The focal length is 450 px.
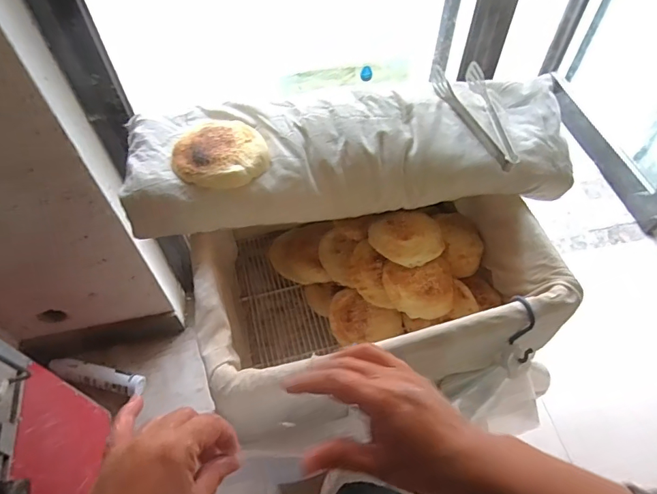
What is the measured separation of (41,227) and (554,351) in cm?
149.5

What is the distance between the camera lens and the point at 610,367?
1.415m

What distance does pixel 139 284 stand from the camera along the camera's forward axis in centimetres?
121.1

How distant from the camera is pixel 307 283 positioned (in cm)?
85.8

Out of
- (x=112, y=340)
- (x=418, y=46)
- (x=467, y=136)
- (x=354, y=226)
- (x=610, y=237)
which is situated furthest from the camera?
(x=610, y=237)

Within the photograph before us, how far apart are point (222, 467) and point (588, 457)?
4.551 ft

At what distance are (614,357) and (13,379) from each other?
1.584 m

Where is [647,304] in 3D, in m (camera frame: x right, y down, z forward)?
(1.036, 0.187, 1.479)

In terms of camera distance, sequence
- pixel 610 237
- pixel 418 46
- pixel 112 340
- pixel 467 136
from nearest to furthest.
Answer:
pixel 467 136, pixel 418 46, pixel 112 340, pixel 610 237

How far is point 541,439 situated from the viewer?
4.069 feet

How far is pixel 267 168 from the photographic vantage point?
71.5cm

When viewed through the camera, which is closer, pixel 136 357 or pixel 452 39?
pixel 452 39

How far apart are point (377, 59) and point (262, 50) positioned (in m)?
0.251

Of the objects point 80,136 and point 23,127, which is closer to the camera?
point 23,127

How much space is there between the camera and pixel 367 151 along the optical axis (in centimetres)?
74.2

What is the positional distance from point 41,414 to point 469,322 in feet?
2.623

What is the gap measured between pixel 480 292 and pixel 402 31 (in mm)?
562

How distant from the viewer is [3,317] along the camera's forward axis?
1.172 m

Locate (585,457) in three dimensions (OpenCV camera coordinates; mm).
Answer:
(758, 620, 1340)

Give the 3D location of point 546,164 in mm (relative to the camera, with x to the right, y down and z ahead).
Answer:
(359, -136, 749)

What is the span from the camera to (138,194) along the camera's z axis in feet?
2.251

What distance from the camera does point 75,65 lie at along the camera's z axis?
0.844m

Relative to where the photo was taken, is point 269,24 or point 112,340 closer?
point 269,24
